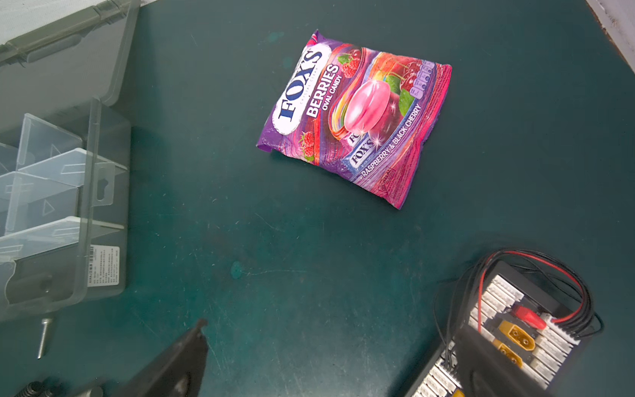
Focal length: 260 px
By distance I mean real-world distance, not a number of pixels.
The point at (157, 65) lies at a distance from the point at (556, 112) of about 17.7 inches.
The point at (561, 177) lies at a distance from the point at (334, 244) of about 7.7 inches.
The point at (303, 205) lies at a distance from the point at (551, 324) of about 8.0 inches.
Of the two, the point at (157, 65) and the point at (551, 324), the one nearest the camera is the point at (551, 324).
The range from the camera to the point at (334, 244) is 9.1 inches.
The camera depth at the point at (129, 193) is 11.9 inches.
